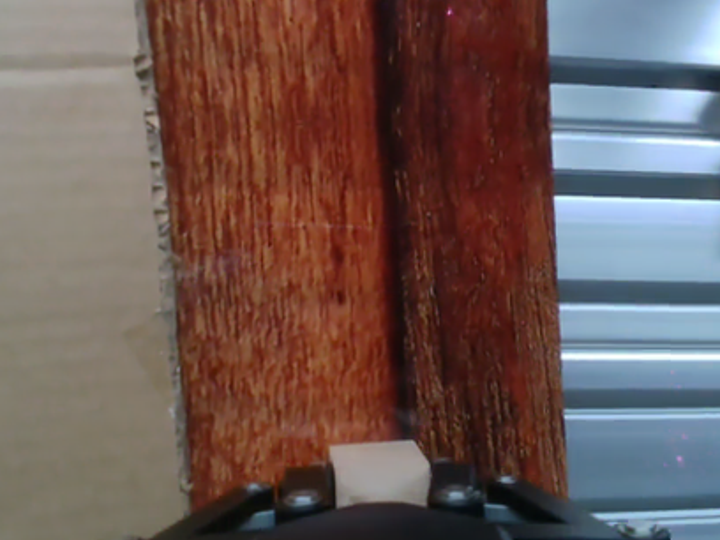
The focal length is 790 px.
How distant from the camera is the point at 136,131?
0.26m

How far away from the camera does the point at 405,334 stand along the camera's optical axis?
0.904 ft

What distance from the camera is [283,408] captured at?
0.891ft

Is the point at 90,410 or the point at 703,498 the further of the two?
the point at 703,498

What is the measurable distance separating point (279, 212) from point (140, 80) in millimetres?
60

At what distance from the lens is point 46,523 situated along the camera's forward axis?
25.6cm

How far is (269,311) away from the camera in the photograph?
0.27 metres

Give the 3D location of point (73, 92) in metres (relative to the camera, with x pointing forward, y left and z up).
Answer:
(0.251, 0.089, 0.055)

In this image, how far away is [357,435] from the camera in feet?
0.91

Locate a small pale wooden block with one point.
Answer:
[380,472]

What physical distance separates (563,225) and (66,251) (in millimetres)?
167

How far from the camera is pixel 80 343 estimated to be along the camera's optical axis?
255 mm

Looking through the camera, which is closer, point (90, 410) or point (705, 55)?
point (90, 410)

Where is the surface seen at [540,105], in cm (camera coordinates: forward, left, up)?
(27.8, -6.4, 5.8)

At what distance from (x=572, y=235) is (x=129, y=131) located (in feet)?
0.51

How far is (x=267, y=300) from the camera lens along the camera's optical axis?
0.27 meters

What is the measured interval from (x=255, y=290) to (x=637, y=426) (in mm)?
148

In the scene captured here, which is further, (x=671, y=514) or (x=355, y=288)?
(x=671, y=514)
